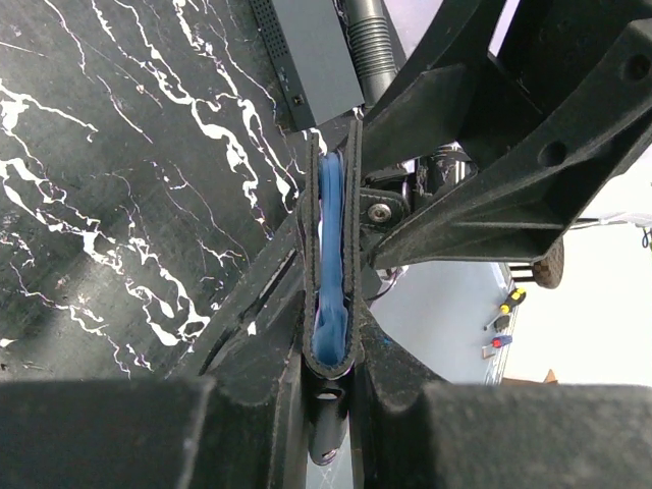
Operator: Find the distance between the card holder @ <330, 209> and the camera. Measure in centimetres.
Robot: Roughly 10.9 cm from the viewpoint.
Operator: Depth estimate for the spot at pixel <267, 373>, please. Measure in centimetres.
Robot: Depth: 8.0 cm.
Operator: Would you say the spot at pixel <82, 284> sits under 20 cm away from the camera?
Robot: No.
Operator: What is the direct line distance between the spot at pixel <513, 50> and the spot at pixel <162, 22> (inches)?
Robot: About 10.6 in.
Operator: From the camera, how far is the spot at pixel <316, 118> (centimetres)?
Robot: Roughly 43.3 cm from the viewpoint.
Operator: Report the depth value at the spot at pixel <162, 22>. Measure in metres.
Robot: 0.336 m or so.
